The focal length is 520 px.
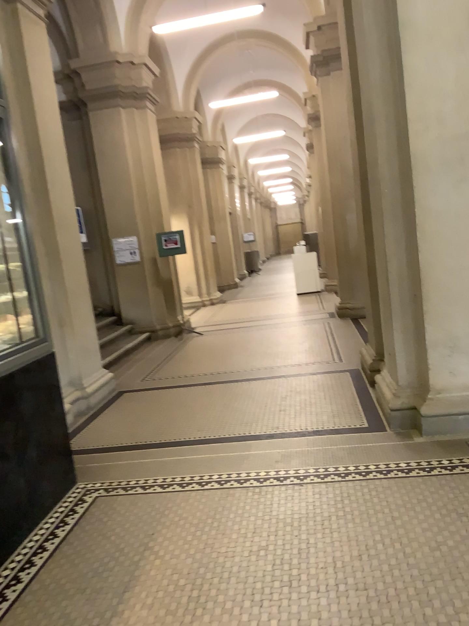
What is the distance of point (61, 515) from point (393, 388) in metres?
2.41

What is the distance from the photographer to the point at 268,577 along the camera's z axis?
2.28 metres

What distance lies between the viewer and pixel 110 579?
2.43 m

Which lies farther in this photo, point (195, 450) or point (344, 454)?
point (195, 450)

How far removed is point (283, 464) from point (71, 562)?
1.41 m

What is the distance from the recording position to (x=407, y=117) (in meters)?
3.42

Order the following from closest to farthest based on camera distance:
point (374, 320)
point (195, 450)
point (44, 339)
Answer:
point (44, 339) → point (195, 450) → point (374, 320)

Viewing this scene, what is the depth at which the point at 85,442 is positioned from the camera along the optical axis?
4230mm

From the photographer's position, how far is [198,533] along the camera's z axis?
2.71 meters

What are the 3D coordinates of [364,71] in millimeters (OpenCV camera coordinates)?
(900, -1681, 3635)

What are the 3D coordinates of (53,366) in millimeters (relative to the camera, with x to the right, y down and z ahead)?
(-1217, 372, 3475)

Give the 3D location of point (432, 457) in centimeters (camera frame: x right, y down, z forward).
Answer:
(122, 90, 320)

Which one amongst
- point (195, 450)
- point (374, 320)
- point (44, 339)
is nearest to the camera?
point (44, 339)

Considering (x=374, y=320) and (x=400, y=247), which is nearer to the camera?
(x=400, y=247)

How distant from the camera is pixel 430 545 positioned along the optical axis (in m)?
2.36

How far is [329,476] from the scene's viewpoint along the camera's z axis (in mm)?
3145

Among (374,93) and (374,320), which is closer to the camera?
(374,93)

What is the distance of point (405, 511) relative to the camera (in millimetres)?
2660

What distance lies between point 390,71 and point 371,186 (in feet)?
2.46

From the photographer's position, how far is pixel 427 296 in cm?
349

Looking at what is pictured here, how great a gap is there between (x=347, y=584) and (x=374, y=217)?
2.50 m

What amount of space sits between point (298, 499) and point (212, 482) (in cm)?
61

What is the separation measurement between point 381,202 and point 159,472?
242cm
